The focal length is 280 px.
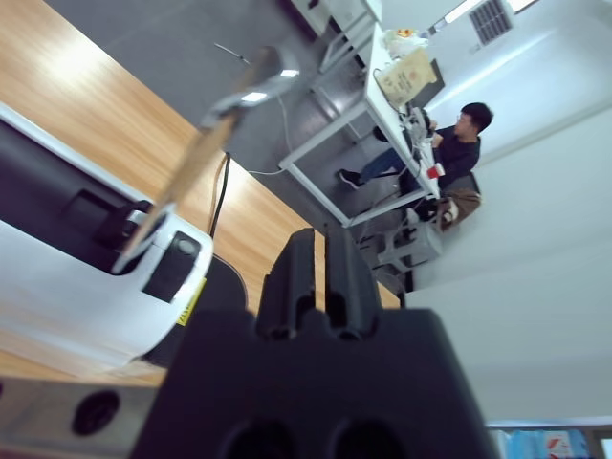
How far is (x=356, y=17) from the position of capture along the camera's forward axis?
3469 mm

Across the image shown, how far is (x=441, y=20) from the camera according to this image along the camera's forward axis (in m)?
3.53

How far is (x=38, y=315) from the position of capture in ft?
0.53

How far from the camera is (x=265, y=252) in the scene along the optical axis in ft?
1.81

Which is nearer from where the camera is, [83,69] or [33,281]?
[33,281]

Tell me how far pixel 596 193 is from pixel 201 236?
2.94m

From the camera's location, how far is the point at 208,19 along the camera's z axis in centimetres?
192.8

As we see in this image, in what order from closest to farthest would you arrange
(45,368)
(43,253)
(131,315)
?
(43,253) → (131,315) → (45,368)

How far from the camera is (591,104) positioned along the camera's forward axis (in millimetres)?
2563

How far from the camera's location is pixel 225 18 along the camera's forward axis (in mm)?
2075

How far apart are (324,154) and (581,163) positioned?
7.036ft

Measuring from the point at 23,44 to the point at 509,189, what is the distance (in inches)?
124.58

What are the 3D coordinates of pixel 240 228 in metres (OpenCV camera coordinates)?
(-0.136, -0.028, 0.526)

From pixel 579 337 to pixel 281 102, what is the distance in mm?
2608

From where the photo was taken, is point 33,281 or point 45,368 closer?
point 33,281

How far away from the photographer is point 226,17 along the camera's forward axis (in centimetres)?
208.6

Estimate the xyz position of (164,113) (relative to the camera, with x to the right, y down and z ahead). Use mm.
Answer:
(-258, -225, 490)

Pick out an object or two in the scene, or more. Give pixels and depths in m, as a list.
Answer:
- machine (76, 269): 0.156 m
- person (459, 144): 1.957 m
